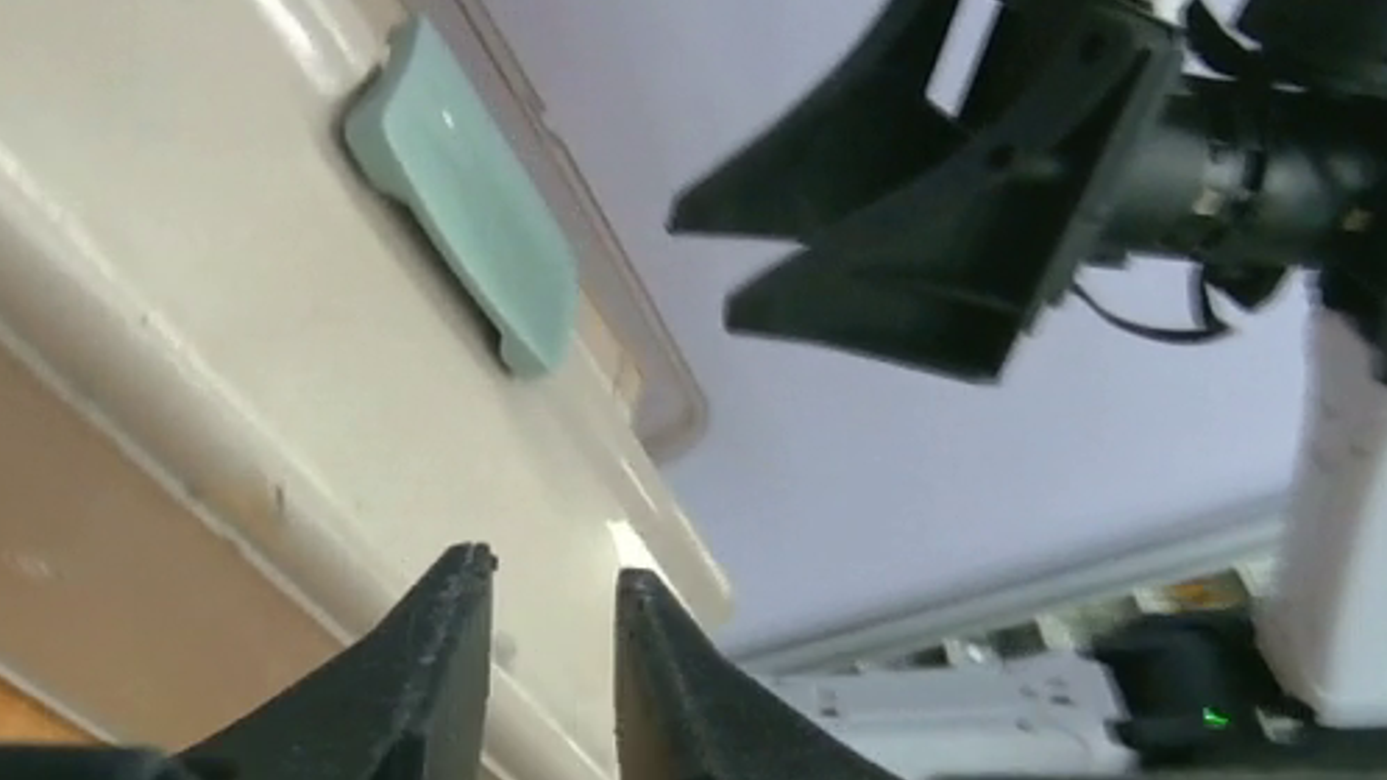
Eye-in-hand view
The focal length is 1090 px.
The longest measurement of the pale blue-green latch @ (419, 129) is around four inches.
The pale blue-green latch @ (419, 129) sits ten inches from the camera.
